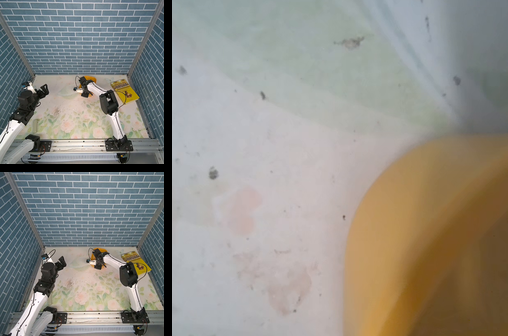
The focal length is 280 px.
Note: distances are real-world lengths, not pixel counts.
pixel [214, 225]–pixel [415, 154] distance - 7.8 centimeters
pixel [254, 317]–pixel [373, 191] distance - 6.7 centimeters
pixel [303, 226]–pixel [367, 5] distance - 7.7 centimeters
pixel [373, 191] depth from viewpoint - 10.6 centimeters
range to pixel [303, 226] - 10.7 centimeters
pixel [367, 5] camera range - 10.1 centimeters
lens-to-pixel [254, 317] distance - 10.8 centimeters
